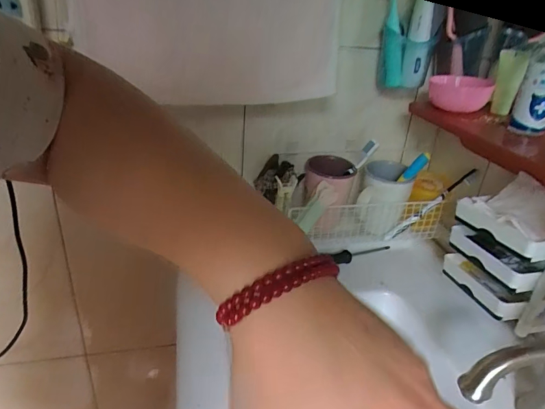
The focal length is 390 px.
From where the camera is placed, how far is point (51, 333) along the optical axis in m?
0.743

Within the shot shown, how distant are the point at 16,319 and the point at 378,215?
65.9 centimetres

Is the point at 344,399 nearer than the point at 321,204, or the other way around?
the point at 344,399

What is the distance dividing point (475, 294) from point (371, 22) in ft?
1.334

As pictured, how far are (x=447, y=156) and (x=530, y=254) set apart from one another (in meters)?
0.233

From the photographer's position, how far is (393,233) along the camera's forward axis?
2.054 ft

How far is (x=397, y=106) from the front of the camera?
1.996 ft

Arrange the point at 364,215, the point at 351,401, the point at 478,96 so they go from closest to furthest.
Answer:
1. the point at 351,401
2. the point at 478,96
3. the point at 364,215

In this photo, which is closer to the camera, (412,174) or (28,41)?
(28,41)

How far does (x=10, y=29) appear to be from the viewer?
0.661 feet

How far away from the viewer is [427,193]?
2.017 ft

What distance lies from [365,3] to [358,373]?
53.8cm

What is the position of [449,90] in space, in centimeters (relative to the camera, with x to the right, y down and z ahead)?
(22.8, -14.6, 50.2)

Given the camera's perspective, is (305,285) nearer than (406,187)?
Yes

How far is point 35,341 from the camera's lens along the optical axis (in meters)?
0.744

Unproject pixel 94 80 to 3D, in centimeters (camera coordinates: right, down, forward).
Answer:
(-10.8, -7.5, 23.6)

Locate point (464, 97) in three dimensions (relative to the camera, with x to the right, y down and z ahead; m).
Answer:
(0.247, -0.138, 0.501)

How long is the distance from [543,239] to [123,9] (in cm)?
53.3

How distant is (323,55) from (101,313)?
0.606 meters

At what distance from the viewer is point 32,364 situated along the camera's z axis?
0.768 metres

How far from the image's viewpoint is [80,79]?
0.785ft

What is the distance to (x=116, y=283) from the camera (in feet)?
2.320

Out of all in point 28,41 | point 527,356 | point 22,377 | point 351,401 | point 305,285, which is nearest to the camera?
point 351,401
